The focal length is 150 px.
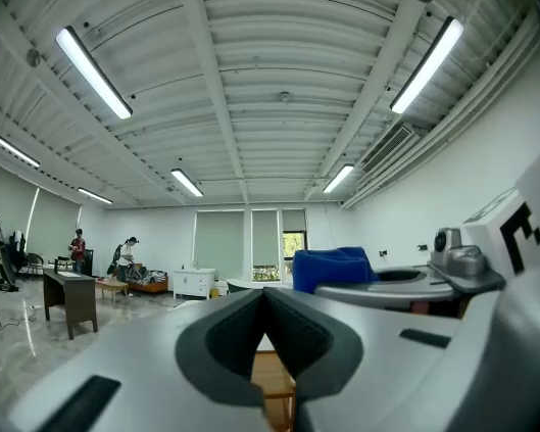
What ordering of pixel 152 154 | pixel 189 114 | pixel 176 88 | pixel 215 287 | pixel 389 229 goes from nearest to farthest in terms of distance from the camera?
pixel 176 88
pixel 189 114
pixel 152 154
pixel 389 229
pixel 215 287

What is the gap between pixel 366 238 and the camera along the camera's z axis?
12.815 ft

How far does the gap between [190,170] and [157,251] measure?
9.390ft

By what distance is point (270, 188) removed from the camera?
13.438 ft

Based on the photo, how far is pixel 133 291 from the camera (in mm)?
3091

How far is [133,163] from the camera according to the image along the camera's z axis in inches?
83.76

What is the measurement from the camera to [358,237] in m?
4.277

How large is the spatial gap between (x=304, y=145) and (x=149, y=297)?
486.6cm

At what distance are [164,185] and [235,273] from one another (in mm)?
2989

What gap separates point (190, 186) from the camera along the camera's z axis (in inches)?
113.92

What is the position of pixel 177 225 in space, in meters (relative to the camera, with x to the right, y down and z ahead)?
(-2.823, 0.290, 4.256)

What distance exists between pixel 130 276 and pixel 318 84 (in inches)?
226.65

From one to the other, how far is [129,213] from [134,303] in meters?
3.264

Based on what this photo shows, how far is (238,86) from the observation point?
4.568 feet

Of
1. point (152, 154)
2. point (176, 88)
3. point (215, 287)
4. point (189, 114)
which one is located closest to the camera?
point (176, 88)

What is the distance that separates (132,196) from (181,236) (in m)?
2.130

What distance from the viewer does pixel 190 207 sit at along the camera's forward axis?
4443 mm

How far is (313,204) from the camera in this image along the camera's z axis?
4710mm

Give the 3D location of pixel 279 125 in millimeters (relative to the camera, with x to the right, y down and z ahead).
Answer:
(142, -1301, 2022)

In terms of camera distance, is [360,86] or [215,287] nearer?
[360,86]

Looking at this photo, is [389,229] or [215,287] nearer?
[389,229]

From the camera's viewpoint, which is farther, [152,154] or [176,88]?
[152,154]

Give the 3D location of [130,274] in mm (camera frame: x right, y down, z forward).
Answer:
(-3890, 1667, 3251)
